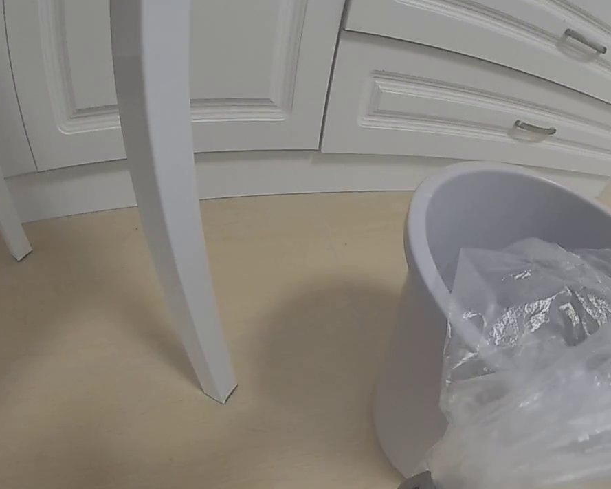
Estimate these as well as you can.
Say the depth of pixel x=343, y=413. About 338mm.
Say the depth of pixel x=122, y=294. About 440mm.
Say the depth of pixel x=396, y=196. About 633mm.
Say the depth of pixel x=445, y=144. About 574mm.
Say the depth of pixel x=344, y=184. About 612mm.
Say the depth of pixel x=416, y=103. About 514mm.
